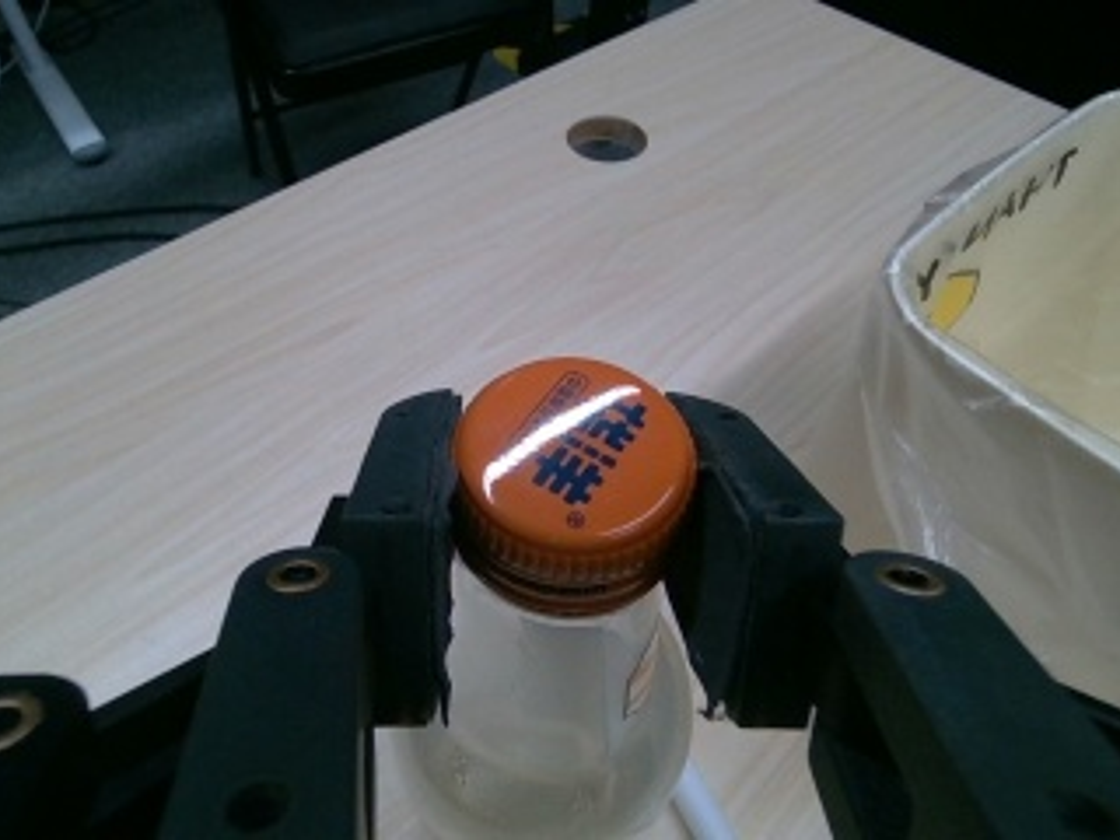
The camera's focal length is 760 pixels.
I'm curious how wide the orange cap is.
(1) 0.039m (2) 0.026m

2

Depth comparison between the white tube seen at [694, 803] and the orange cap: which is farther?
(1) the orange cap (2) the white tube

2

